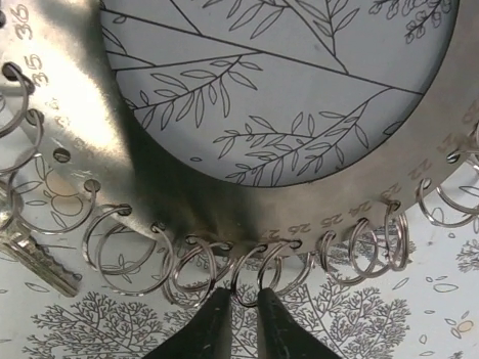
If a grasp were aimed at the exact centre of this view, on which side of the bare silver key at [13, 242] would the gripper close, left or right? Right.
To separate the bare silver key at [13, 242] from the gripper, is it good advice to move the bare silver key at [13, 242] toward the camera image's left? Yes.
